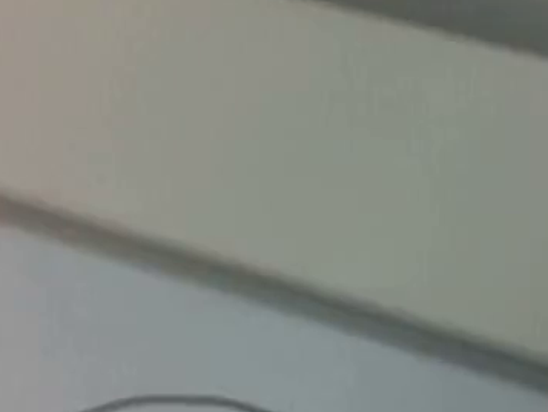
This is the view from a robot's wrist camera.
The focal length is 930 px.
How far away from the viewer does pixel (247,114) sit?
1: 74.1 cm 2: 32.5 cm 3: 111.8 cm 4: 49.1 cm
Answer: 4: 49.1 cm
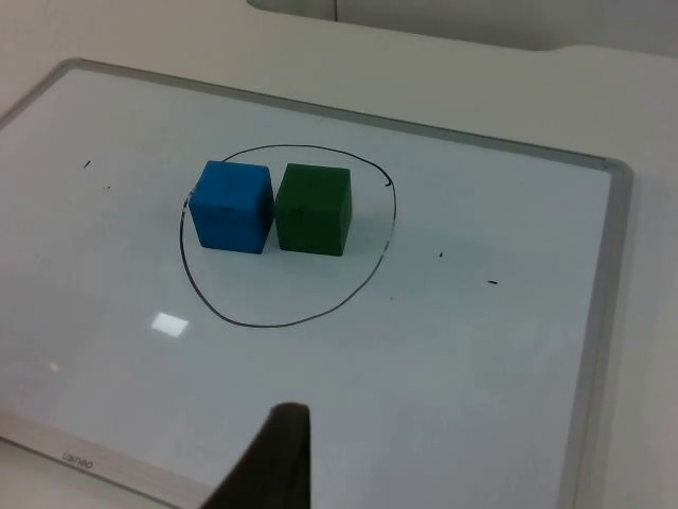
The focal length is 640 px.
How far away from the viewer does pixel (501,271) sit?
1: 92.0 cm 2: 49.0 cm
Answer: 2: 49.0 cm
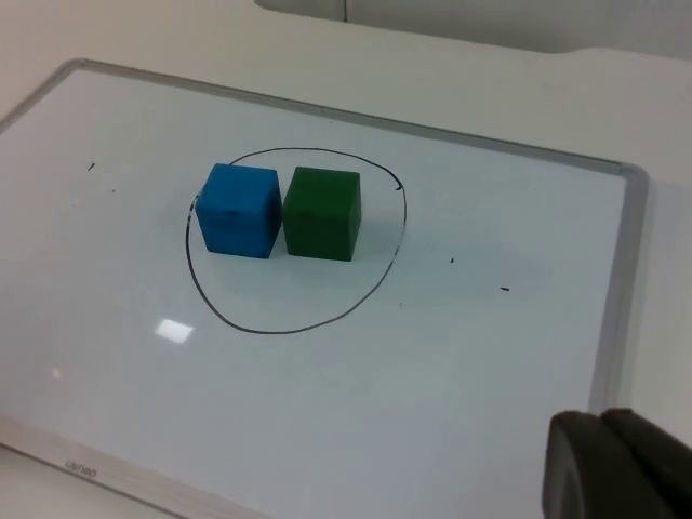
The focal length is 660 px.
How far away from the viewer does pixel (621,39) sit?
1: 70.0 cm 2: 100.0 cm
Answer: 1: 70.0 cm
